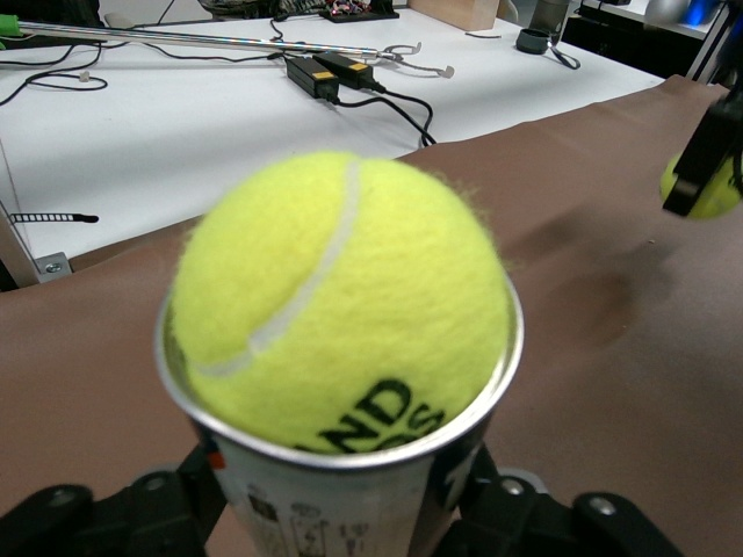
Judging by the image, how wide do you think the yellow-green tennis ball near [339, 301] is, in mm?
62 mm.
